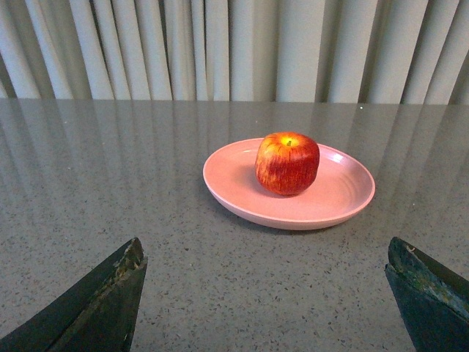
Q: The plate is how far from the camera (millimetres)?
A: Estimated at 330 mm.
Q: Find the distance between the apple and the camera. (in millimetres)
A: It's about 299 mm away.
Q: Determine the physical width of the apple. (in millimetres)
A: Around 66 mm, I'd say.
